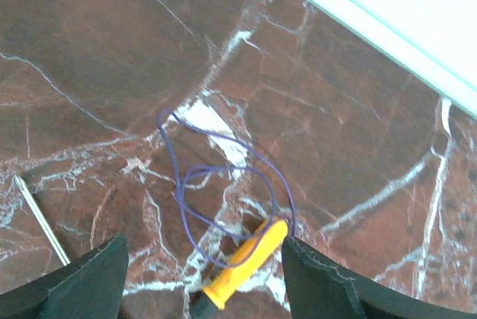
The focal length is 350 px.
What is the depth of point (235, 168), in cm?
24.5
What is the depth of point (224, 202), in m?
0.243
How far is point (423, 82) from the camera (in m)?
0.286
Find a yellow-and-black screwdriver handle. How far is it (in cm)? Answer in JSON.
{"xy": [225, 285], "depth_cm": 22.8}
